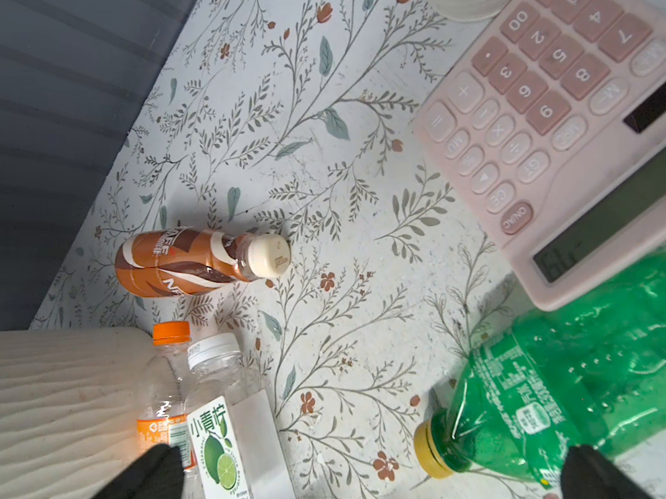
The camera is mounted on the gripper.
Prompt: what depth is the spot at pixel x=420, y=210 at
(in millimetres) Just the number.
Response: 256

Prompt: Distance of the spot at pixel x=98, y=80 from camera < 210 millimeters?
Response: nope

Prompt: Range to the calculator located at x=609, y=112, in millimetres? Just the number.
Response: 169

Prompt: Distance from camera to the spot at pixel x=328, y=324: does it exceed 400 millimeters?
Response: nope

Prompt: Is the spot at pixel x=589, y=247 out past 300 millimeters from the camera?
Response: nope

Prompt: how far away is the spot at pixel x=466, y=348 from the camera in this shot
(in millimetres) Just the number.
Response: 233

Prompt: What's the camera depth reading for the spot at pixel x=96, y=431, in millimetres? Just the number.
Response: 350

